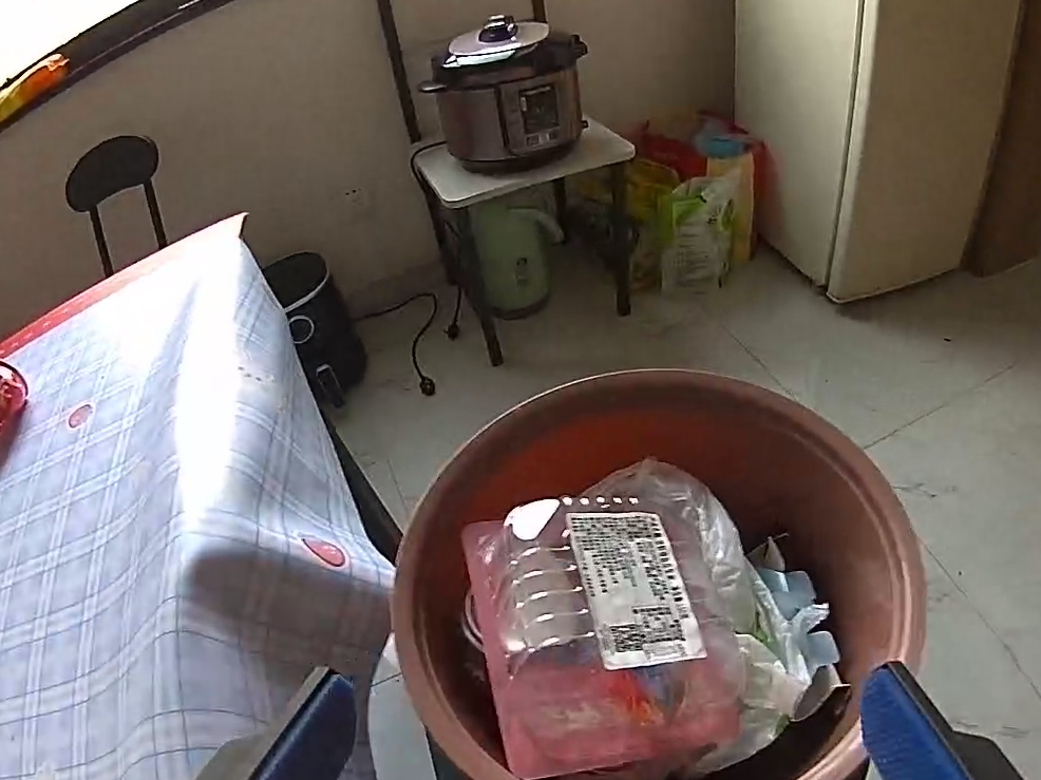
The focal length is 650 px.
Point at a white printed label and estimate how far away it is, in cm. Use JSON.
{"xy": [632, 583], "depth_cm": 30.7}
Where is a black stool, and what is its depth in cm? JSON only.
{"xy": [121, 163], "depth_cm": 84.6}
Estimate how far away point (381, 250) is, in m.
1.488
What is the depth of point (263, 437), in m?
0.333
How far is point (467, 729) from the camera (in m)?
0.272
